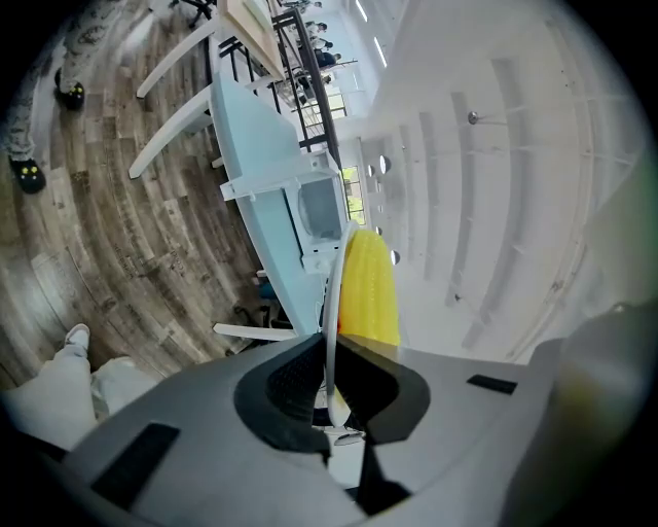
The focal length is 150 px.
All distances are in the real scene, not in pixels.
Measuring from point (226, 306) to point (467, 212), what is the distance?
16.008 ft

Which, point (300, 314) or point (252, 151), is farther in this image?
point (300, 314)

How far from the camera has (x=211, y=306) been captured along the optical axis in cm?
94.3

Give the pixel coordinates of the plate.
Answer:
[335, 294]

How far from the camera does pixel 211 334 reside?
0.89 metres

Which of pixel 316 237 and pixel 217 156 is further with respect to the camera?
pixel 217 156

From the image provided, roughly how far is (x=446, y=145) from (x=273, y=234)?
4.91m

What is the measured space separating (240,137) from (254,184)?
10.37 inches

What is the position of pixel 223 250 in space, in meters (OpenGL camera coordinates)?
(-0.859, 0.088, -1.129)

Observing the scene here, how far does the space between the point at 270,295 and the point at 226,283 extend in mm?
494

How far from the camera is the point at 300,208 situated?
692 millimetres

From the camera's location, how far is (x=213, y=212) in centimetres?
104.0

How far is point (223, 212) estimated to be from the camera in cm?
114.7

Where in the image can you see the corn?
(369, 288)

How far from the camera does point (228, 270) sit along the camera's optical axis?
45.84 inches

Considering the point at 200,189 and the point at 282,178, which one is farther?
the point at 200,189

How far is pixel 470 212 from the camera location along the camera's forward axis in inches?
116.32

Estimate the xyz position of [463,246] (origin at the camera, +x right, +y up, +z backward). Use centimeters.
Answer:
(356.4, 39.4, -336.9)

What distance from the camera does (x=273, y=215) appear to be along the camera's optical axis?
1.818ft
